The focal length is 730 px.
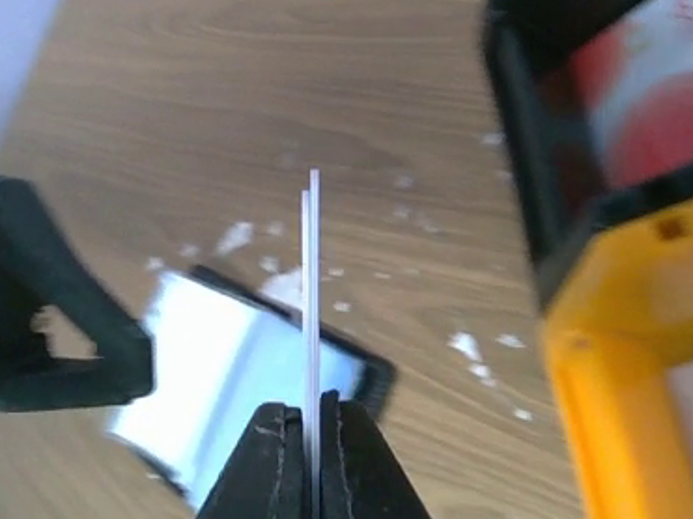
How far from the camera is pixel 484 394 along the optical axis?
0.278 meters

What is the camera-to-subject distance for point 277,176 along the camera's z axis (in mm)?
392

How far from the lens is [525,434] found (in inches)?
10.38

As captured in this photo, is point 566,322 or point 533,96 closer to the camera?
point 566,322

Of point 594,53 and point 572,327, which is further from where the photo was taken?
point 594,53

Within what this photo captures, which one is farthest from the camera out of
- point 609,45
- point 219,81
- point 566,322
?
point 219,81

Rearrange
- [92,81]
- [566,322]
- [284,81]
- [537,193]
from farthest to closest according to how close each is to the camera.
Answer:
[92,81]
[284,81]
[537,193]
[566,322]

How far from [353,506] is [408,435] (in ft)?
0.766

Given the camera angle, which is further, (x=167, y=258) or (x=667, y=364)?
(x=167, y=258)

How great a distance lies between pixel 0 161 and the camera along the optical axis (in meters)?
0.668

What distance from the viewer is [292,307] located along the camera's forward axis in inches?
14.04

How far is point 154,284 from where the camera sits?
0.440 meters

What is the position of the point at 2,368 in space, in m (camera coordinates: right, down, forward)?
(-0.095, 0.030, 0.201)

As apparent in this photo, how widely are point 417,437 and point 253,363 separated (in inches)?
3.69

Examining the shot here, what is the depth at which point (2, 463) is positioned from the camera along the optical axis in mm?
497

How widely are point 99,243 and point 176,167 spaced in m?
0.085

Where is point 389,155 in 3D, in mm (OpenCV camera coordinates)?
(20, -49, 344)

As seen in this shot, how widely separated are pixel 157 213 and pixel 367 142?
0.555ft

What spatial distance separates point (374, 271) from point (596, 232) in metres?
0.156

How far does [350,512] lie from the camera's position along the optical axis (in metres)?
0.067

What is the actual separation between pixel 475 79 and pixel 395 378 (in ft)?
0.441

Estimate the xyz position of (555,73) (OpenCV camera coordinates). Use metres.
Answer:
(0.077, -0.068, 0.267)

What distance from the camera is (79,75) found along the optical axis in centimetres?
61.0
